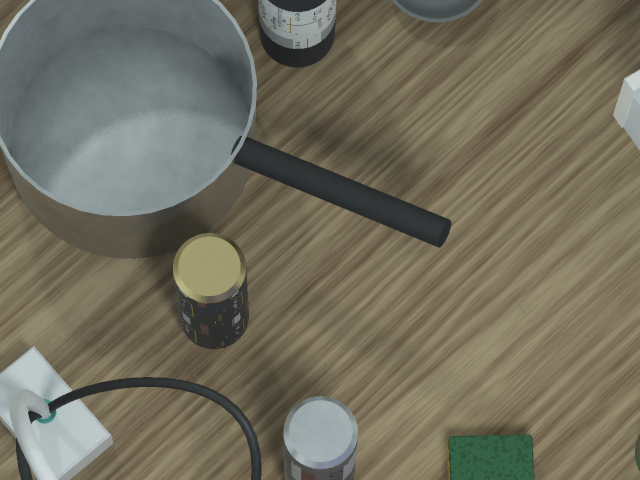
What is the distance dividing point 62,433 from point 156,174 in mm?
225

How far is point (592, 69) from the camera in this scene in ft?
7.197

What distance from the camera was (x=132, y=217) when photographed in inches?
80.22

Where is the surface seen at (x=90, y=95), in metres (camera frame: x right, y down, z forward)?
(-0.180, -0.113, 2.179)

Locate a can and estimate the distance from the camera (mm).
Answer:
[211, 290], 1996 mm

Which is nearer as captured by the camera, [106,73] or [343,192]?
[343,192]

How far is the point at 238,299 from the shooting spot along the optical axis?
2023mm

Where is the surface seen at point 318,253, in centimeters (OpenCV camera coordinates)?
(-0.1, 1.0, 214.6)

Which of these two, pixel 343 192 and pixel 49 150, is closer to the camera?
pixel 343 192

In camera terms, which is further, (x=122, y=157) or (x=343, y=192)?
(x=122, y=157)

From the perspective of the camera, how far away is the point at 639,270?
2.144m

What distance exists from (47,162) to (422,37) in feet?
1.025

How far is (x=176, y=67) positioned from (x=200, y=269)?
0.245 m

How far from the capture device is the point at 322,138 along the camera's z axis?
2174 millimetres

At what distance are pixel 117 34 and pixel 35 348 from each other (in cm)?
27.1

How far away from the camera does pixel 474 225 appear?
2.154 meters

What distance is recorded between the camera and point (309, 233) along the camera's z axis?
2151 millimetres

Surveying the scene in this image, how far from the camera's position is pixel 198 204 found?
2.065m
